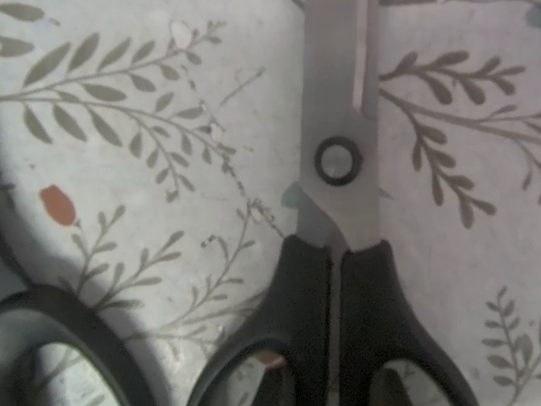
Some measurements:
The z-distance from the camera to the spot at 70,374 is 11.8 cm.
The spot at 162,369 has a depth from the camera of 11.4 cm.
Looking through the camera, the spot at 338,384 is about 10.1 cm away.
The range from the camera to the spot at 284,178 is 10.0 cm.
The real-world distance between the spot at 263,233 and the spot at 424,295 is approximately 4.1 cm.
